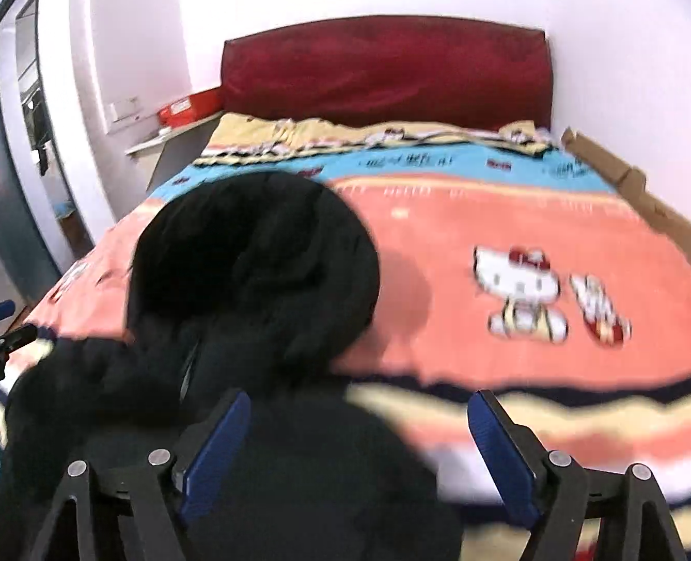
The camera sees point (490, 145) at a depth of 90.9 centimeters.
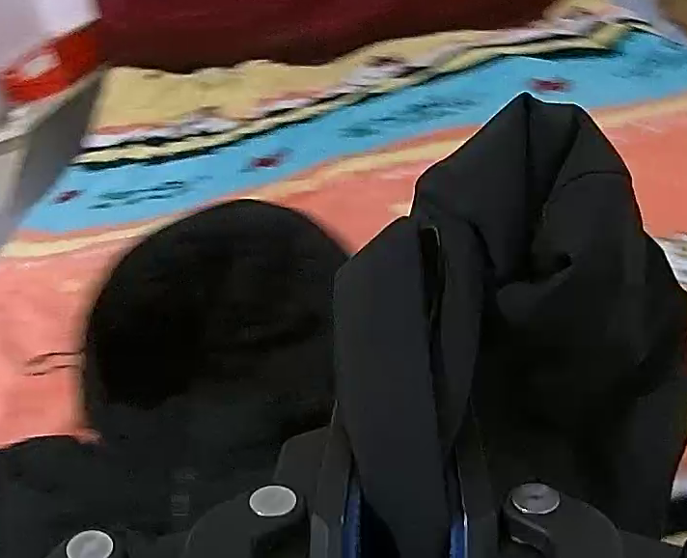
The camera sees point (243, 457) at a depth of 49.1 centimeters.
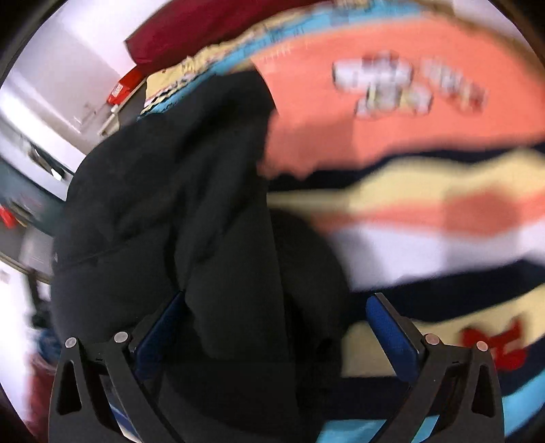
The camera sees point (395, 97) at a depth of 19.0 centimeters.
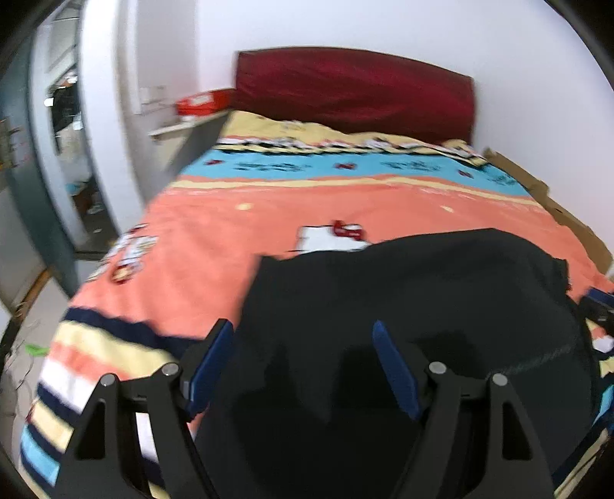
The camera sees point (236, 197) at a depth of 58.5 centimeters.
